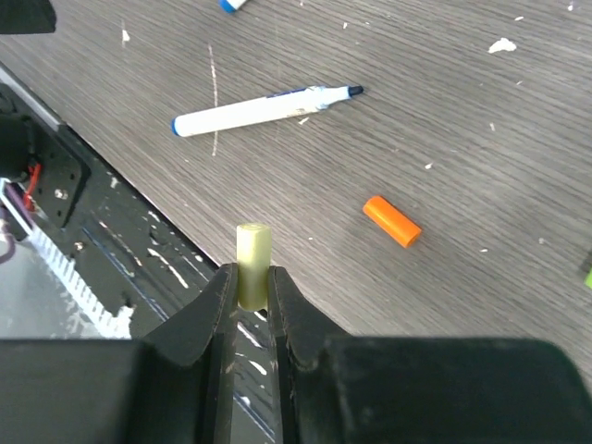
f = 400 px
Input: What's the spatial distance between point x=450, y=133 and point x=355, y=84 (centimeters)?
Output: The distance is about 5.9 cm.
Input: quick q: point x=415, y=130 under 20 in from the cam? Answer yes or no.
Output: Yes.
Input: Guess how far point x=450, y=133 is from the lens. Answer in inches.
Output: Maybe 8.1 in.
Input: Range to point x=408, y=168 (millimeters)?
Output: Depth: 217 mm.
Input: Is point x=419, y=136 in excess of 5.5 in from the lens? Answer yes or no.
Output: Yes.
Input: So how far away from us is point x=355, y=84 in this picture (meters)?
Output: Approximately 0.230 m.
